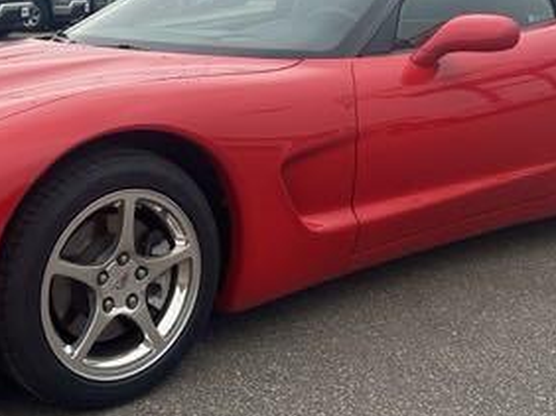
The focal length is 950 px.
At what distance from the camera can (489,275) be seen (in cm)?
348

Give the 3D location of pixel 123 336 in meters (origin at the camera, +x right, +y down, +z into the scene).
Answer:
(-0.41, 0.34, 2.49)

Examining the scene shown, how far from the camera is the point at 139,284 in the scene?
2402 mm

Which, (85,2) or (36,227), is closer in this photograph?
(36,227)

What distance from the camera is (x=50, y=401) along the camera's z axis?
226 centimetres

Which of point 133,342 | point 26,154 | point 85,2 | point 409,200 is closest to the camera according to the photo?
point 26,154

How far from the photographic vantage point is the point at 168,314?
2.49 m

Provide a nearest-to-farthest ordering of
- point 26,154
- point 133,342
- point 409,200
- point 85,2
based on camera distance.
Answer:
point 26,154 < point 133,342 < point 409,200 < point 85,2

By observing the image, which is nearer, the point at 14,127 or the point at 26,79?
the point at 14,127

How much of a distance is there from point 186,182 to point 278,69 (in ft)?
1.68

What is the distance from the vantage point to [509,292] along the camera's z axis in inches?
130

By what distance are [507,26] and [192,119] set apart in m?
1.06

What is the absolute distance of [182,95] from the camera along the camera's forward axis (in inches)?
96.0

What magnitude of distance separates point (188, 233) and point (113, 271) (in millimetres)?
225

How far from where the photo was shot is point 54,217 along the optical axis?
2.13 m

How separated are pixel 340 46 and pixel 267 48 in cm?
22

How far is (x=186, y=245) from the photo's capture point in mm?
2449

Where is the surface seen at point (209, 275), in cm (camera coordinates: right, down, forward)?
(-18, 18, 252)

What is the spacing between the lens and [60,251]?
220 cm

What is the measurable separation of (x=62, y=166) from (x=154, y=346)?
55 cm

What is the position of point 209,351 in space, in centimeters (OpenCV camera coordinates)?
(-20, 41, 272)

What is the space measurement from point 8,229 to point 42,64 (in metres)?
0.77
